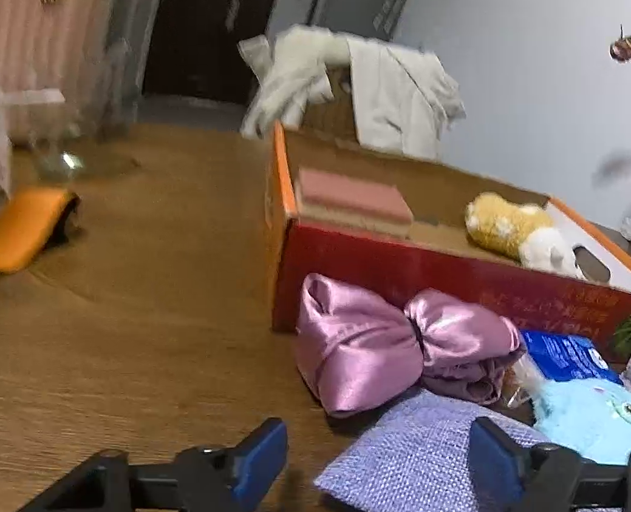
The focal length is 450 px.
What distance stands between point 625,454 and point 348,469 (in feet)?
0.493

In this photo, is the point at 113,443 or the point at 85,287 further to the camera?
the point at 85,287

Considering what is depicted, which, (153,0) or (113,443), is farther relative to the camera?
(153,0)

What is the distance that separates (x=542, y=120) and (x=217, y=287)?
137.1 cm

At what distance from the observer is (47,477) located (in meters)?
0.141

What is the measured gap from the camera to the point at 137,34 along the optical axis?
3725mm

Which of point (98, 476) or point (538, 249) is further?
point (538, 249)

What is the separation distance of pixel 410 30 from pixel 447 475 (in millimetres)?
2868

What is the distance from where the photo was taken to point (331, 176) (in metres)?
0.429

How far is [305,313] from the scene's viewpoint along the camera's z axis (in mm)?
221

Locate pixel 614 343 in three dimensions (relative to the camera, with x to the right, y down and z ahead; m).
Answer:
(0.238, 0.065, 0.301)

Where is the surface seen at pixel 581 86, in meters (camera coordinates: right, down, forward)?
(0.770, -0.543, 1.131)

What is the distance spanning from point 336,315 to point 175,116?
3945 millimetres

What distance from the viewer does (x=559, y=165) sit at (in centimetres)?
120.5

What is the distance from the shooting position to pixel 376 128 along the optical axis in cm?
114.6

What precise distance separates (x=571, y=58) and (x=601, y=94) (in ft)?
0.688

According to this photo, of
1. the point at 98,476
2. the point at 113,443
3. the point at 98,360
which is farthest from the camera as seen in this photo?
the point at 98,360

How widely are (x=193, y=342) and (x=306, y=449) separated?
0.086 m

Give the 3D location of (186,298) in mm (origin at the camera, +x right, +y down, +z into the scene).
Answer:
(-79, 24, 268)

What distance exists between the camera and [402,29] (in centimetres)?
267.5

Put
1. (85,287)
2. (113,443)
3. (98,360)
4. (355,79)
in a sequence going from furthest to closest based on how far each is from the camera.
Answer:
(355,79)
(85,287)
(98,360)
(113,443)

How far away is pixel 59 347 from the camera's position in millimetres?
205

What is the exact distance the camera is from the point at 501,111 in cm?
154.1
